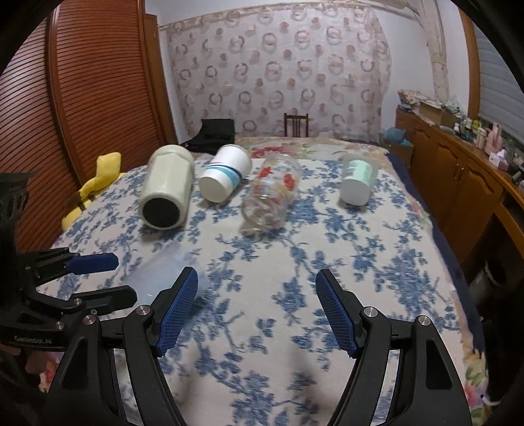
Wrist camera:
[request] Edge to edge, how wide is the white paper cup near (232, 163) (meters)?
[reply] 0.057 meters
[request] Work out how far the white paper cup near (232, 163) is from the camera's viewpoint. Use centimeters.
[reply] 30.6 centimeters
